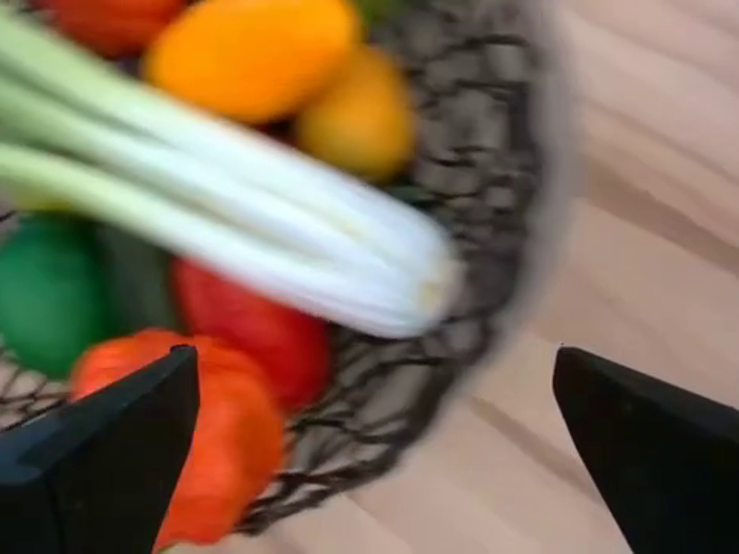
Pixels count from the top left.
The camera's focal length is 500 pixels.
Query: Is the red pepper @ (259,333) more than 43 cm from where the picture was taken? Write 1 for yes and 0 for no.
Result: 0
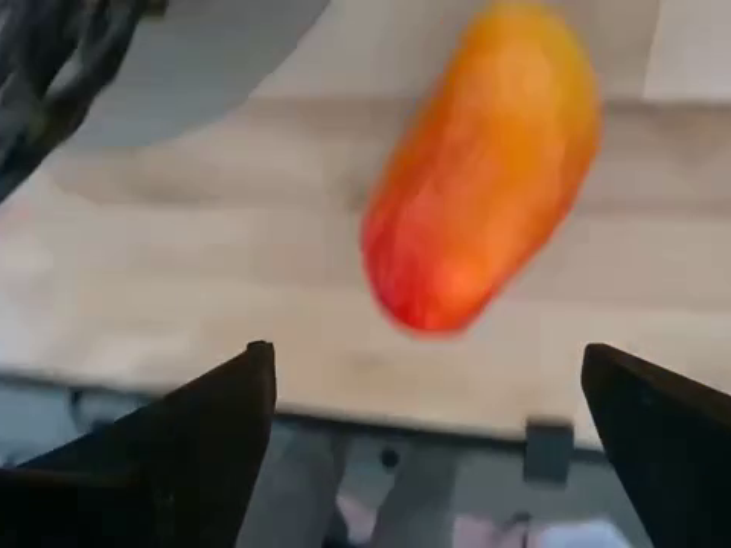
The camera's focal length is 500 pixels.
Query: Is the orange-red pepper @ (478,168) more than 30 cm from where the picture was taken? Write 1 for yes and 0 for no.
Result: 0
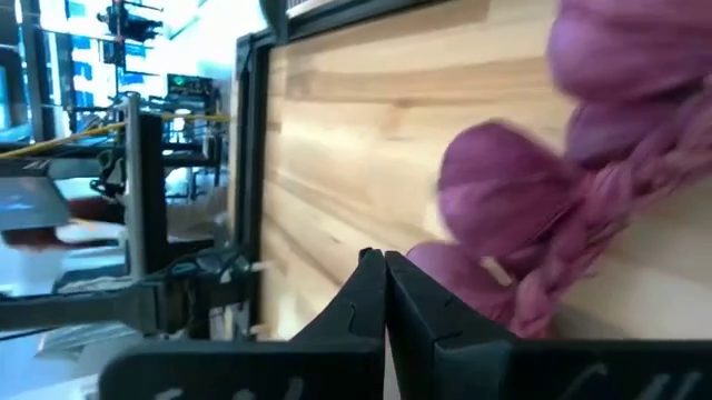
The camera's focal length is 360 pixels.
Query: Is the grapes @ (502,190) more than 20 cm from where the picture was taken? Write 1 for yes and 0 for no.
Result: 0
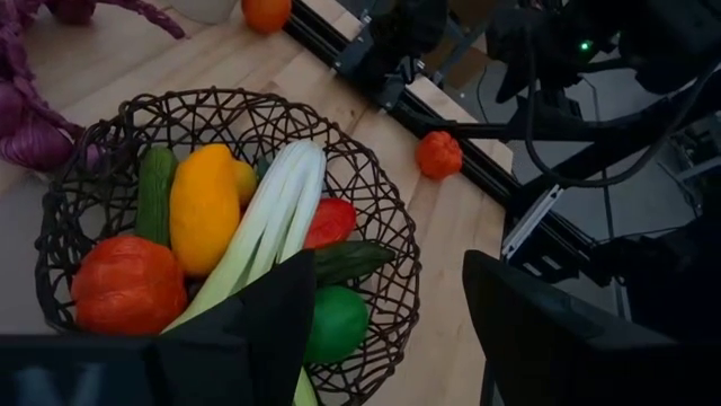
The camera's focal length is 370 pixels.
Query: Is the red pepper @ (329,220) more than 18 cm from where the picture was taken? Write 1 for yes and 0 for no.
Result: 1
